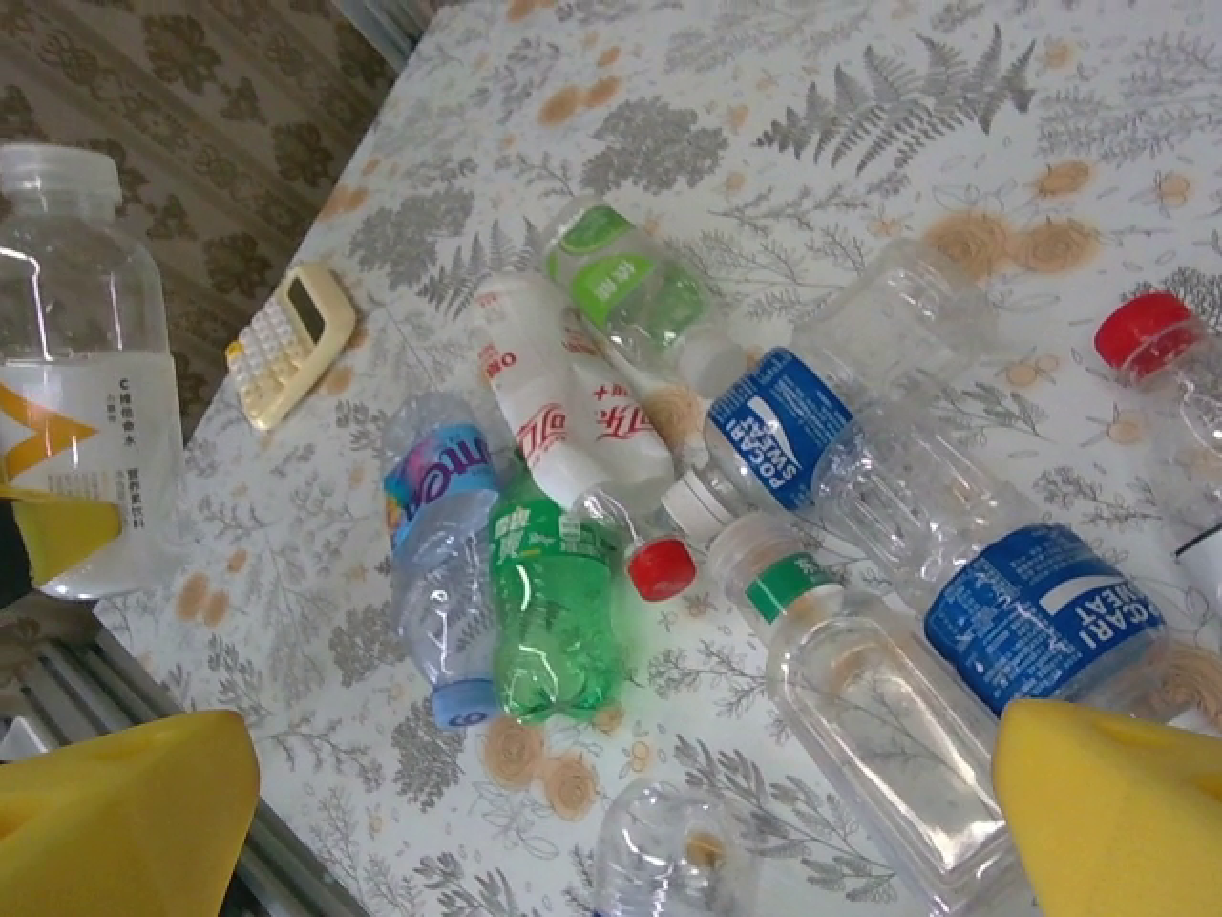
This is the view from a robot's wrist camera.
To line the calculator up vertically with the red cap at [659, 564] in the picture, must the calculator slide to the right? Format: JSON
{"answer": "yes"}

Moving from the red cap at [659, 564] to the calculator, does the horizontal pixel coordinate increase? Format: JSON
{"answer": "no"}

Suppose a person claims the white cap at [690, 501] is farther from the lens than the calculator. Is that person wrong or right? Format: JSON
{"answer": "wrong"}

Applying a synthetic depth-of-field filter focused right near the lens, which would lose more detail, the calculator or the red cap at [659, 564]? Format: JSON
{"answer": "the calculator"}

